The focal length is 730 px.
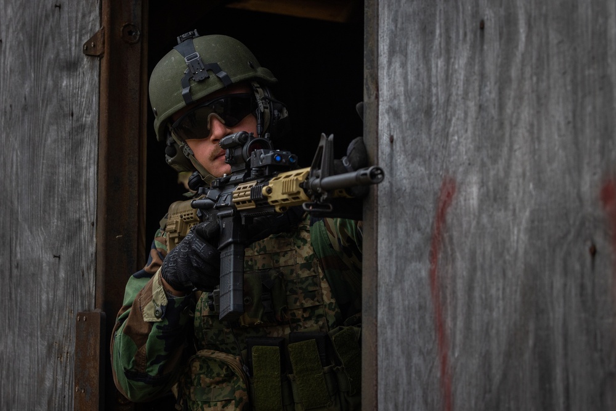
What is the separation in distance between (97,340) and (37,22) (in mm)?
1562

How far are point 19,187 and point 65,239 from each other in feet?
1.63

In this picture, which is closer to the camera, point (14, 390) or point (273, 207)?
point (273, 207)

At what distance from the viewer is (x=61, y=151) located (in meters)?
3.32

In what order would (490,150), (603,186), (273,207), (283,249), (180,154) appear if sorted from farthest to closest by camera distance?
(180,154), (283,249), (273,207), (490,150), (603,186)

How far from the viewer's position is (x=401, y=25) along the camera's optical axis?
183cm

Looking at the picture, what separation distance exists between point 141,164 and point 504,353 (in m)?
2.17

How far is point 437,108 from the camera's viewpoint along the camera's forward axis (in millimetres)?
1688

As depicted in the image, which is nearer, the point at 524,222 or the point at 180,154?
the point at 524,222

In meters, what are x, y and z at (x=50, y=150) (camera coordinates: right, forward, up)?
(-1.19, 3.38, 0.26)

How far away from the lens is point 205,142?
114 inches

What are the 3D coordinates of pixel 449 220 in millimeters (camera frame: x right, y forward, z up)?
(318, 1635, -34)

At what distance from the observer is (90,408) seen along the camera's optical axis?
304 centimetres

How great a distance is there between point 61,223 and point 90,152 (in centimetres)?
36

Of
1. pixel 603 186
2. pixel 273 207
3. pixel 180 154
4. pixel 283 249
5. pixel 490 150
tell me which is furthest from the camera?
pixel 180 154

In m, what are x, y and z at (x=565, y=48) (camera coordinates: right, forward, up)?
(0.49, 1.38, 0.30)

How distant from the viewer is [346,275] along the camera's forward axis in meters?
2.54

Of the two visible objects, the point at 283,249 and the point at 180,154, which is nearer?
the point at 283,249

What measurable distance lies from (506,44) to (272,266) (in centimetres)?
138

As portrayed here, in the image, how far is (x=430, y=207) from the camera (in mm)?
1689

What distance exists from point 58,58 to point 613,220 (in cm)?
278

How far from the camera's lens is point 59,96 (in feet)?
11.0

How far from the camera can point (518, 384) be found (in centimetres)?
145
